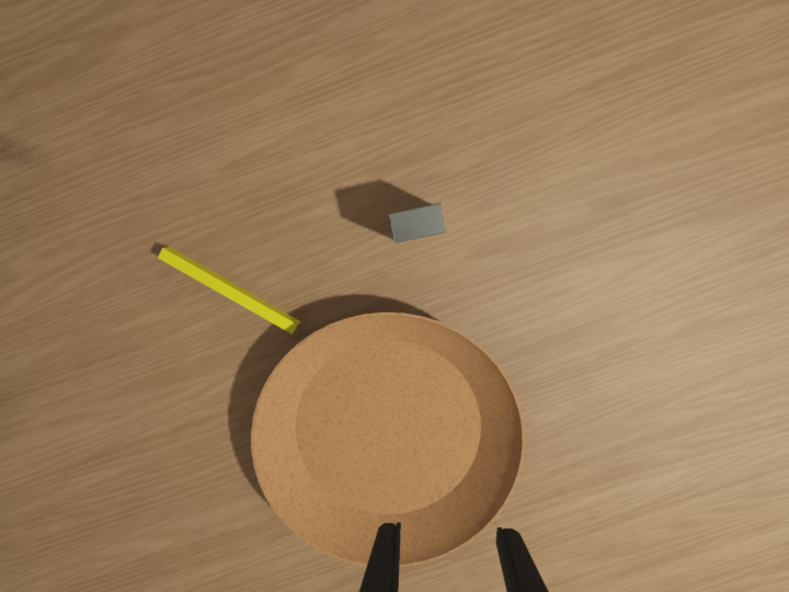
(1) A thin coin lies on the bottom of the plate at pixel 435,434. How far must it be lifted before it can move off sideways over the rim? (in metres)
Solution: 0.031 m.
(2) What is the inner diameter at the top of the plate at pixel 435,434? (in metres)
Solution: 0.235 m.
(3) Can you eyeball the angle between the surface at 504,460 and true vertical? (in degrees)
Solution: 44 degrees.
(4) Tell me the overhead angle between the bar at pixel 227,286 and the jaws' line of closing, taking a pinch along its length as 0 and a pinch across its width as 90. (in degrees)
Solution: 30 degrees.
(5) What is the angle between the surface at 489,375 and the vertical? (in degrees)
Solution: 44 degrees.
